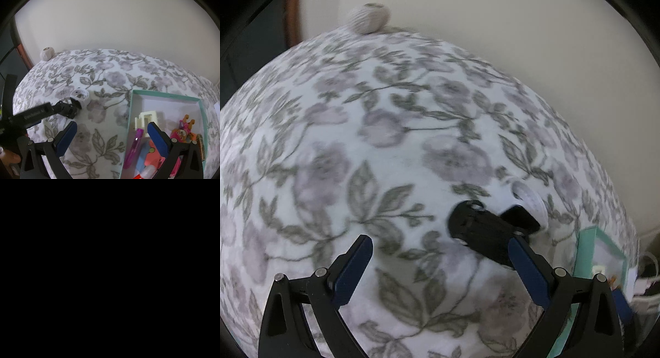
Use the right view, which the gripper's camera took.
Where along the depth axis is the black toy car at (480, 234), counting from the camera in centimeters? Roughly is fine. From the lens, the black toy car at (480, 234) is about 12 cm away.
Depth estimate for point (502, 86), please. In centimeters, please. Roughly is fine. The z-distance from the camera to point (502, 86) is 25 cm.
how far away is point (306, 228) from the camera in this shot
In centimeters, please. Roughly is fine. As far as I can tell, point (306, 228) is 11 cm from the camera.
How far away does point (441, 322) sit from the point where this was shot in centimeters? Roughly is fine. The depth at point (441, 322) is 11 cm.
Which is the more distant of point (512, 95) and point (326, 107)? Depth comparison of point (512, 95) and point (326, 107): the farther is point (512, 95).
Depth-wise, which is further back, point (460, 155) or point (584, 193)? When point (460, 155) and point (584, 193) are compared by camera distance, the farther is point (584, 193).
